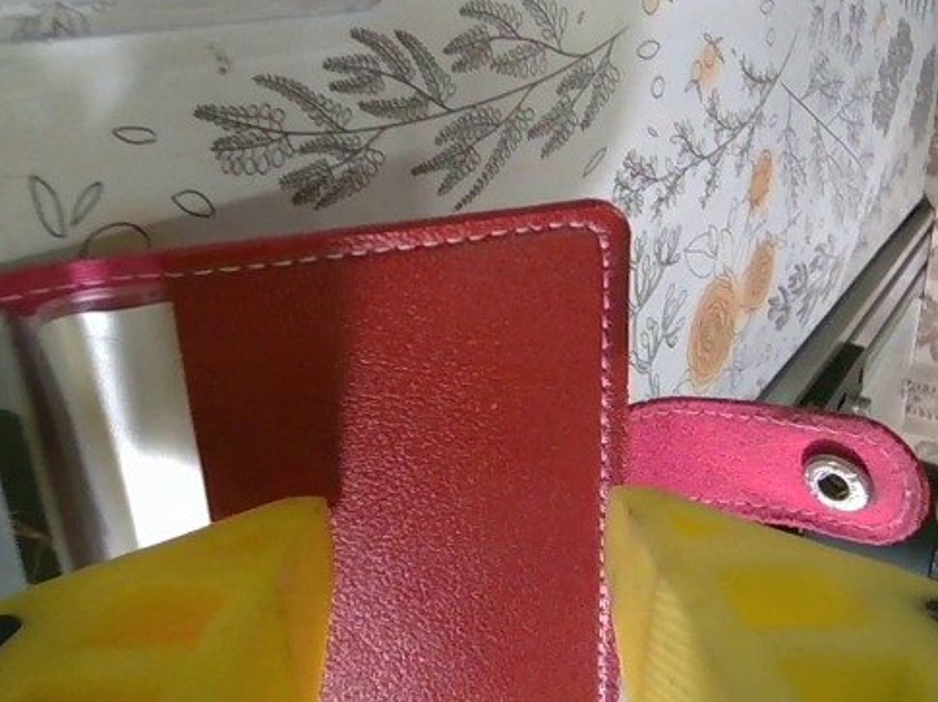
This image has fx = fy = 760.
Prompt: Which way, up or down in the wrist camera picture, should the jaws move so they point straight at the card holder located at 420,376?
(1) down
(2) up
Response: 2

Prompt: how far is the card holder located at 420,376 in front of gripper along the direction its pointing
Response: 0.9 cm

